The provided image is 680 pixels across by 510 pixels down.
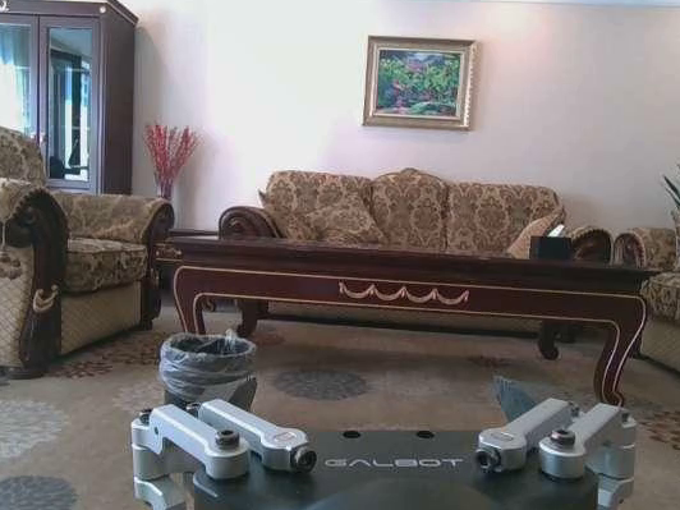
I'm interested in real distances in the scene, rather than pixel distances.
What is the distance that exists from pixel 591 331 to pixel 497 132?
1.628 m

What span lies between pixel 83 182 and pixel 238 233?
1.504m

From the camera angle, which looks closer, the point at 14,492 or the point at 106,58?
the point at 14,492

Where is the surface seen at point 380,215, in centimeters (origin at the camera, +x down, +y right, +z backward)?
(-27.5, 28.2, -351.4)

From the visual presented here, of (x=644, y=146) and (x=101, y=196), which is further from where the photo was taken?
(x=644, y=146)

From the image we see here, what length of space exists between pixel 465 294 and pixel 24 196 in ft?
4.795

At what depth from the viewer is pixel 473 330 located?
114.71 inches

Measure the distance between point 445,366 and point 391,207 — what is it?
1.576 meters

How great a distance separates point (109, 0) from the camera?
3.522m

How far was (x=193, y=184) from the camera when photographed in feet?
13.032

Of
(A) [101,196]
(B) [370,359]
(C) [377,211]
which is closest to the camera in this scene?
(B) [370,359]

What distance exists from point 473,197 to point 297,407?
2320mm

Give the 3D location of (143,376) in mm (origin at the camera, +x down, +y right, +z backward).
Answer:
(442, -712, -1815)

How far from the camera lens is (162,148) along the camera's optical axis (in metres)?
3.743

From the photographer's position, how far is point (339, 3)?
12.404 ft

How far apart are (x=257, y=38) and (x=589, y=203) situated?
2789 millimetres

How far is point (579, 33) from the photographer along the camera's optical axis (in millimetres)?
3639

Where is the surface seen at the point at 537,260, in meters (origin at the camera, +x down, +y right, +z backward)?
(0.018, 0.677, -1.698)

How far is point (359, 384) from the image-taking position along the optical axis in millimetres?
1877

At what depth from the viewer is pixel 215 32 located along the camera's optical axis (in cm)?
388.0

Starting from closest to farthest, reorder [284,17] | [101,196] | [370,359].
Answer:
[370,359] < [101,196] < [284,17]

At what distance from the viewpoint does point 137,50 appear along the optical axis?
394.5cm

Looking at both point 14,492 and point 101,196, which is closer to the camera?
point 14,492
